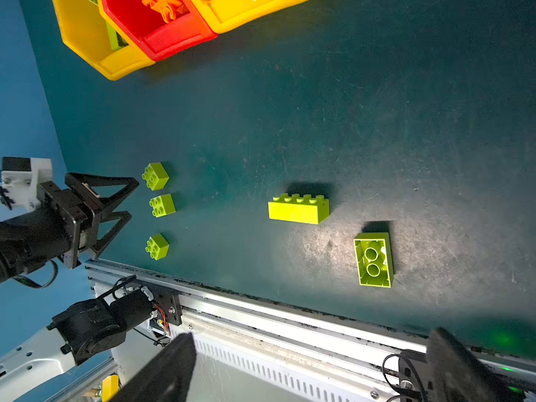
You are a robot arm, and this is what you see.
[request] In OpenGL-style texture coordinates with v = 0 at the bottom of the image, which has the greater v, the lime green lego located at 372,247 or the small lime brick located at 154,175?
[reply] the small lime brick
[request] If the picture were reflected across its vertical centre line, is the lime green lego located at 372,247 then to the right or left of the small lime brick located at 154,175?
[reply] left
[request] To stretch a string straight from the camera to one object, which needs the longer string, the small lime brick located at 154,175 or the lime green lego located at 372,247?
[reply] the small lime brick
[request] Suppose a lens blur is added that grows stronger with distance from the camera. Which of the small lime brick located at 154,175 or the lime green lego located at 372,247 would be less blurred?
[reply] the lime green lego
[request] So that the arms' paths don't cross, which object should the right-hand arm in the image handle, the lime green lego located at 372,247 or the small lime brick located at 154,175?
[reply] the lime green lego
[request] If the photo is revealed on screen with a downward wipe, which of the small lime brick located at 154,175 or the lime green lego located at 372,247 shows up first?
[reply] the small lime brick
